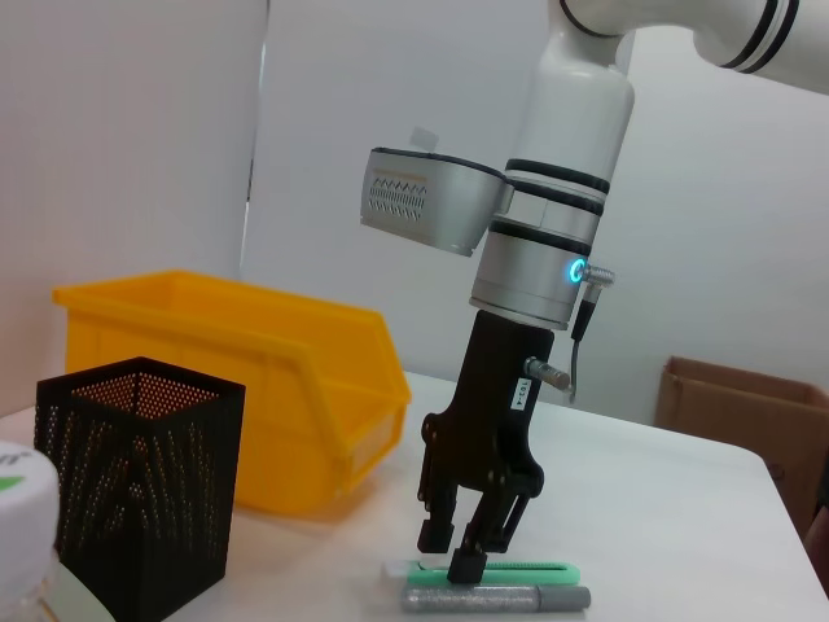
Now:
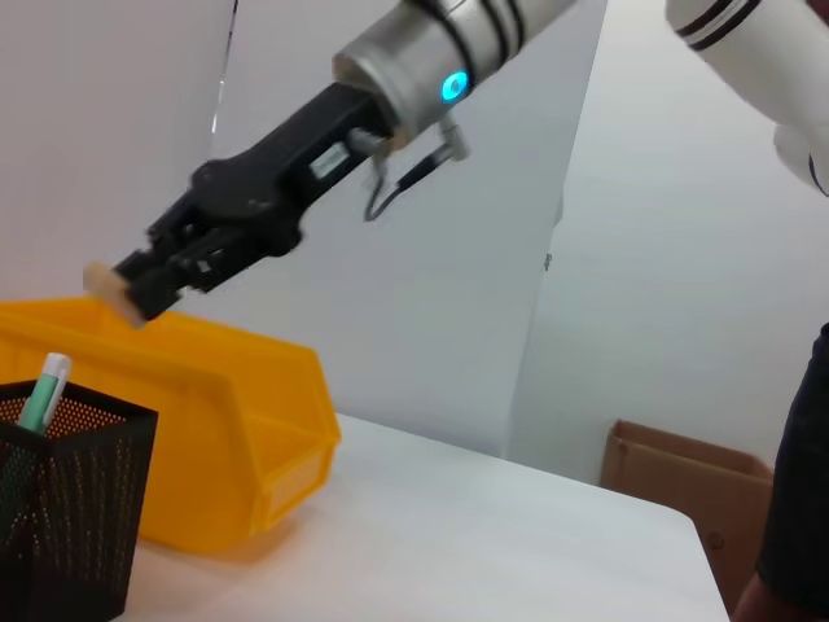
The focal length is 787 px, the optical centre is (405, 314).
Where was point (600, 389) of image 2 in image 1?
[652, 326]
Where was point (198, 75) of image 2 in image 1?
[240, 40]
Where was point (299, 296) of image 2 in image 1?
[354, 256]
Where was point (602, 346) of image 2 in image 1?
[653, 283]
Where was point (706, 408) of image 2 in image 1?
[762, 340]
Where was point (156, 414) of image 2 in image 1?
[243, 387]
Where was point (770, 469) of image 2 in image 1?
[828, 398]
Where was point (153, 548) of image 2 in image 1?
[245, 513]
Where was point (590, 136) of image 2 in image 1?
[631, 67]
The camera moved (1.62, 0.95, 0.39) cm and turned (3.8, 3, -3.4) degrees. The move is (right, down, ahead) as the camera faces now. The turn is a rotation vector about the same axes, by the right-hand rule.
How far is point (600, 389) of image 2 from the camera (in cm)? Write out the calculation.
Match in image 1: (652, 326)
Lens distortion: small
Without the rotation = (652, 326) rotated by (-3.8, -3, 3.4) degrees = (606, 391)
Shift in x = 606 - 600 = 6 px, too small to triangulate
Depth by eye ≈ 271.5 cm
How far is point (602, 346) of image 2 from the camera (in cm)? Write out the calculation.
Match in image 1: (653, 283)
Lens distortion: small
Without the rotation = (653, 283) rotated by (-3.8, -3, 3.4) degrees = (608, 349)
Shift in x = 608 - 602 = 6 px, too small to triangulate
Depth by eye ≈ 269.5 cm
